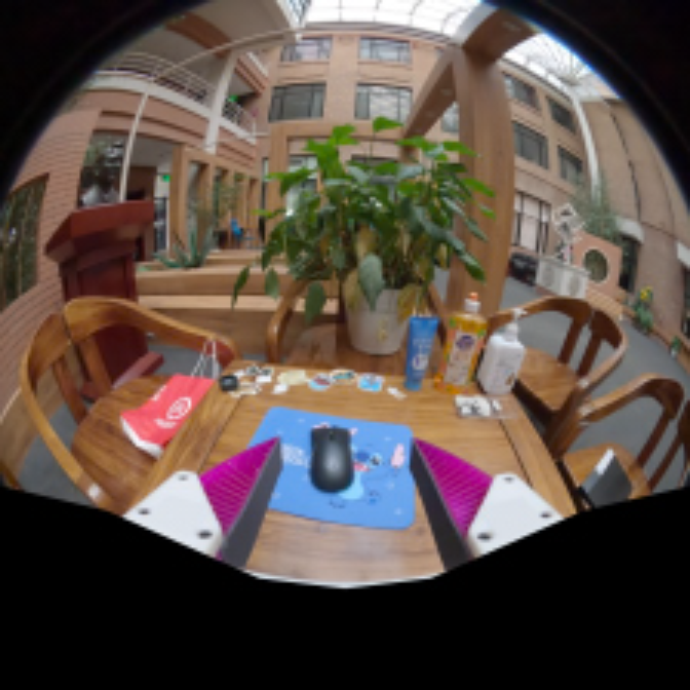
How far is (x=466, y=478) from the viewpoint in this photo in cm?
10.4

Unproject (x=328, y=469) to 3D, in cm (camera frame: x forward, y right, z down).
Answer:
(32.6, -2.3, 16.4)

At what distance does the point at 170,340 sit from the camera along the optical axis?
0.749 m

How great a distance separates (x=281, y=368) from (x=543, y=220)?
8489 mm

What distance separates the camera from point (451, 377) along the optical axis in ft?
1.769

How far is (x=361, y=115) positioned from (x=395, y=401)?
24.269ft

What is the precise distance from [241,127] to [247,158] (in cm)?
103.2

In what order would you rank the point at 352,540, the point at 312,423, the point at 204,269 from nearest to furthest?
the point at 352,540 < the point at 312,423 < the point at 204,269

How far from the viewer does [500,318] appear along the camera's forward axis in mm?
1153

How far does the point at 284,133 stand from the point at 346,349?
4.303m

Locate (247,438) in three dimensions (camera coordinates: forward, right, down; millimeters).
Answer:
(403, -160, 155)

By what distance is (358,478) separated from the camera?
1.148 ft

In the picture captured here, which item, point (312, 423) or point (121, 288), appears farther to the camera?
point (121, 288)

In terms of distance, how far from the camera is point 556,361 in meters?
1.069

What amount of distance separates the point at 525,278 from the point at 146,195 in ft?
31.191

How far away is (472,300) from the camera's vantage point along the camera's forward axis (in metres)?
0.483

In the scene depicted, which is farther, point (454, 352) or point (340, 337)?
point (340, 337)

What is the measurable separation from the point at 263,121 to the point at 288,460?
8.000m

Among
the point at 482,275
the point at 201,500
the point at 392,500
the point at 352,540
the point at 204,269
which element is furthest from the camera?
the point at 204,269

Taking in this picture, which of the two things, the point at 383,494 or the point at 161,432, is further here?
the point at 161,432

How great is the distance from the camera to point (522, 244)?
19.667 feet

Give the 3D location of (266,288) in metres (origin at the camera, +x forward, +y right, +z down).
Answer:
(1.061, -0.324, -0.231)

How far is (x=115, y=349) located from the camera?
1.125 meters
